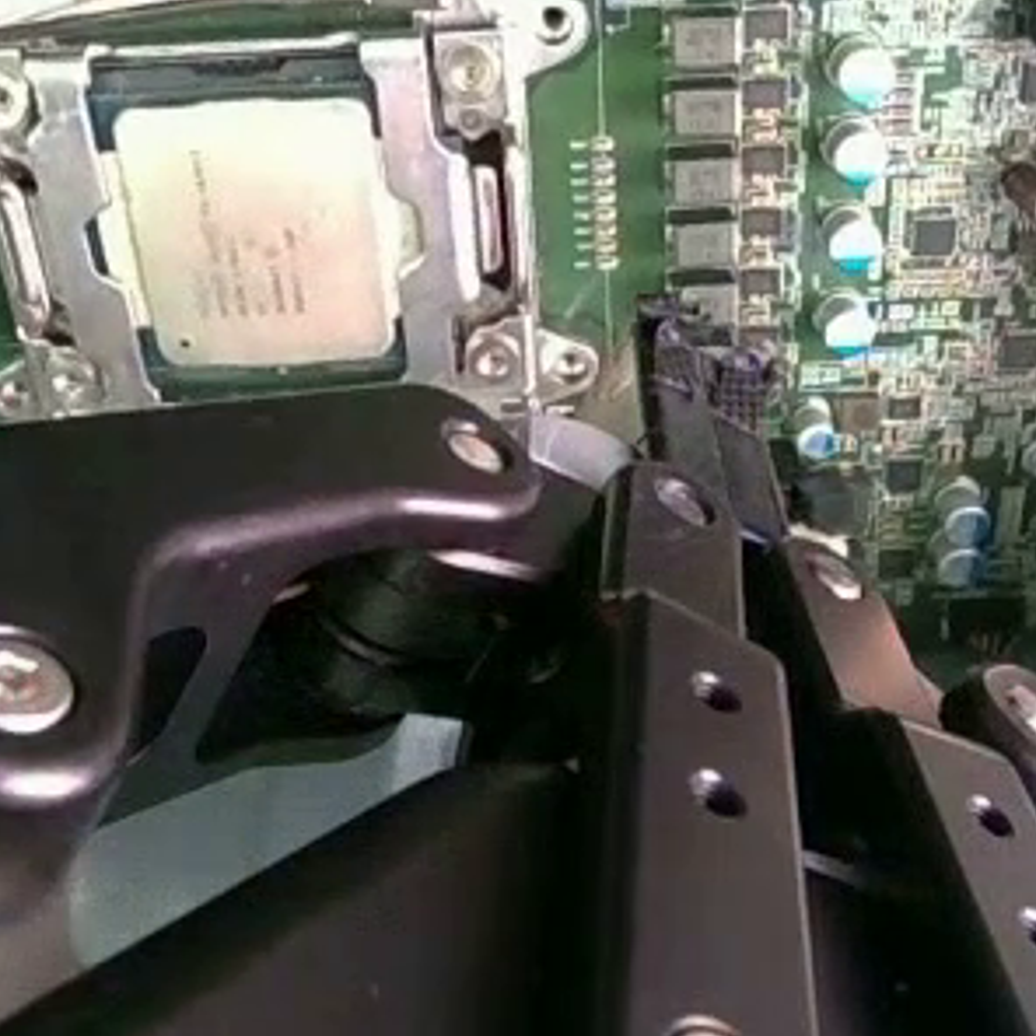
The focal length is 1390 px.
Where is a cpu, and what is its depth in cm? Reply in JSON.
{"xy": [267, 229], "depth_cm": 21.1}
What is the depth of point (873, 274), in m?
0.224
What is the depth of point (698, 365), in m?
0.158
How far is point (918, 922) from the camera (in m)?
0.089
